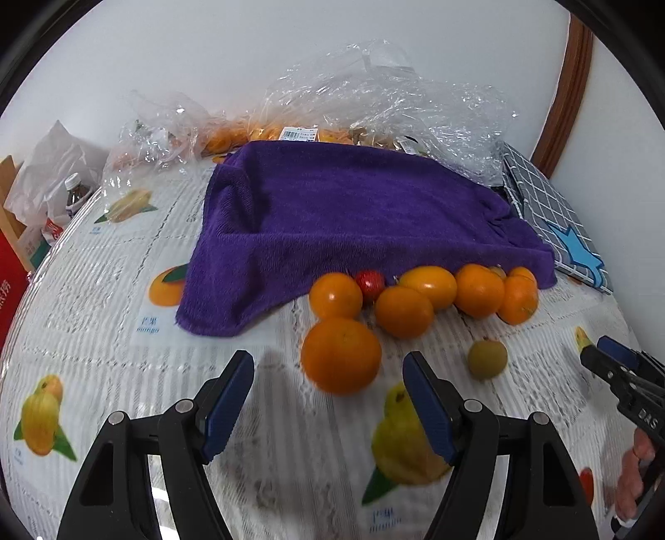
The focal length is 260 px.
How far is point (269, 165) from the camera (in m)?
0.274
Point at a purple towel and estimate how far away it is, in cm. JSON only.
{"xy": [291, 212], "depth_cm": 22.6}
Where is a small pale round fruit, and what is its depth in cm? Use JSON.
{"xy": [488, 357], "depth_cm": 13.2}
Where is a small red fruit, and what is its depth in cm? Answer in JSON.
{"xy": [370, 282], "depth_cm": 16.1}
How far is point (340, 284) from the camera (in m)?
0.142
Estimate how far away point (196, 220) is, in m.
0.211
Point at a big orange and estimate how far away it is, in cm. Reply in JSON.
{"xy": [340, 355], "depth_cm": 11.3}
